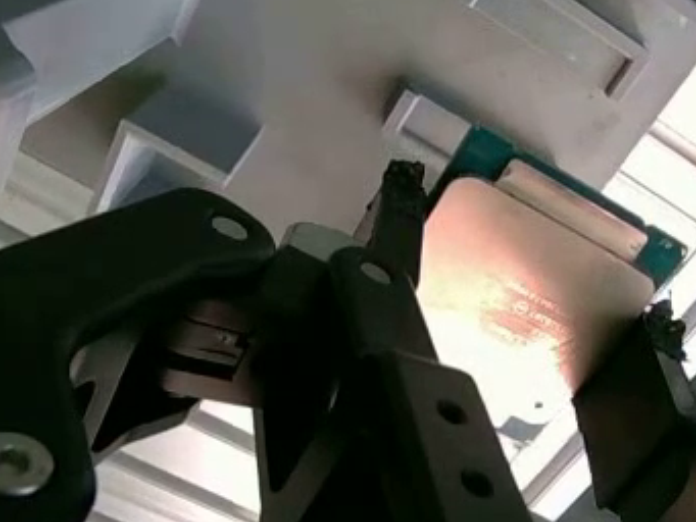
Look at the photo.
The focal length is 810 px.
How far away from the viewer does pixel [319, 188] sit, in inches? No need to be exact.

11 in.

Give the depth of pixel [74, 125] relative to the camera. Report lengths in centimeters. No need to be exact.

29 cm.

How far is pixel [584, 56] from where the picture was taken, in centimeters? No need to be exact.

24 cm.

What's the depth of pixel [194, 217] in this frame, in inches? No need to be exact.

4 in.

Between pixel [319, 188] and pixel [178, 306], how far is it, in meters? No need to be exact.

0.19 m.

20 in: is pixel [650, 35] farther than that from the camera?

Nope.

